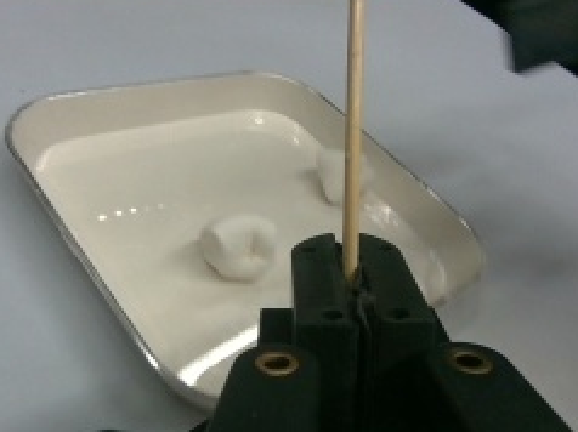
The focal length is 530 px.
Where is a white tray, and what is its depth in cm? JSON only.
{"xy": [154, 158], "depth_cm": 22.5}
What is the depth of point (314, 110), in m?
0.269
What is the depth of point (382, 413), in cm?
7.7
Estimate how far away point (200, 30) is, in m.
0.321
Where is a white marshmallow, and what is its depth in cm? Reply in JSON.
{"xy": [239, 236], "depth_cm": 19.3}
